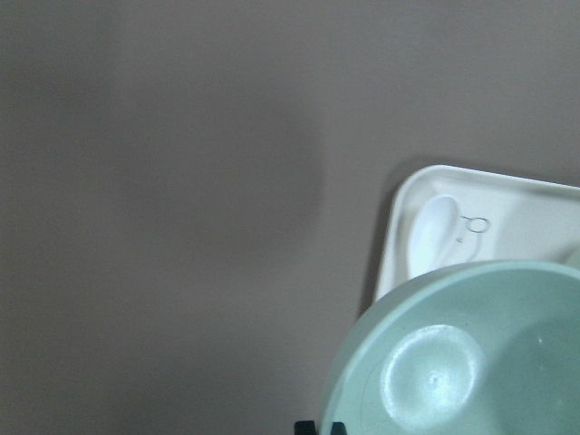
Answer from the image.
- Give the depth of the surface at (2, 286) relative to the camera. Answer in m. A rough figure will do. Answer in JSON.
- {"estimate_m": 0.27}
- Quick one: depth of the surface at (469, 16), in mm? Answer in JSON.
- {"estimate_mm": 318}
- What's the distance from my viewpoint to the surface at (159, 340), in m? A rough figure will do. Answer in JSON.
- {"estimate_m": 0.30}
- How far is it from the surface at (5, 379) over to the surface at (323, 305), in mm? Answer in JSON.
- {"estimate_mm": 222}
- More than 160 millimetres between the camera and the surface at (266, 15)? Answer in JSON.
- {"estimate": true}
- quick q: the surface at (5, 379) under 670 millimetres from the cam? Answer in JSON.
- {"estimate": true}
